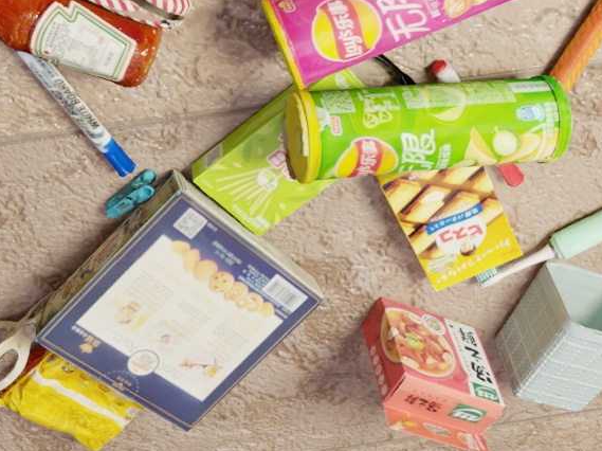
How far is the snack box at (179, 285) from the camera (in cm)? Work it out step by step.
Edges: (254, 234), (107, 385)
Real size across the line of sight ≈ 18.4 cm
Size in pixels = √((254 − 107)² + (385 − 234)²) = 211 px
Focal length ≈ 970 px
Distance from the camera = focal length × real size ÷ size in pixels = 970 × 18.4 ÷ 211 = 84.6 cm
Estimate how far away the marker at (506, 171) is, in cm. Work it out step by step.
Edges: (435, 60), (519, 185)
Real size across the line of sight ≈ 12.6 cm
Size in pixels = √((519 − 435)² + (185 − 60)²) = 151 px
Distance from the camera = focal length × real size ÷ size in pixels = 970 × 12.6 ÷ 151 = 80.9 cm
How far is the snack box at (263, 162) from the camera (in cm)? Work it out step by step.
Edges: (213, 200), (362, 82)
Real size across the line of sight ≈ 15.7 cm
Size in pixels = √((362 − 213)² + (200 − 82)²) = 190 px
Distance from the camera = focal length × real size ÷ size in pixels = 970 × 15.7 ÷ 190 = 80.2 cm
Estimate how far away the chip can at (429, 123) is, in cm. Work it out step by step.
Edges: (288, 139), (572, 117)
Real size across the line of sight ≈ 22.0 cm
Size in pixels = √((572 − 288)² + (139 − 117)²) = 285 px
Distance from the camera = focal length × real size ÷ size in pixels = 970 × 22.0 ÷ 285 = 74.9 cm
